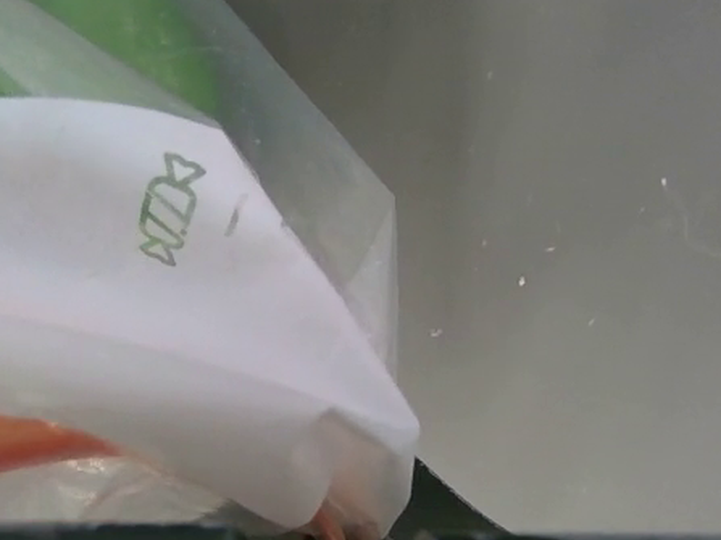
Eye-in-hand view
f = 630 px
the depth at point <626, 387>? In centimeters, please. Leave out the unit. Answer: 19.4
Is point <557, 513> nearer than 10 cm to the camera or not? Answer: No.
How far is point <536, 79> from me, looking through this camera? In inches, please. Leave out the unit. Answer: 6.7
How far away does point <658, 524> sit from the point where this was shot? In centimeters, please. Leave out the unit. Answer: 20.9
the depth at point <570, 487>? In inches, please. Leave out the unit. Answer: 8.4
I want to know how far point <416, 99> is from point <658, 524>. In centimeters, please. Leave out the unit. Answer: 16.3
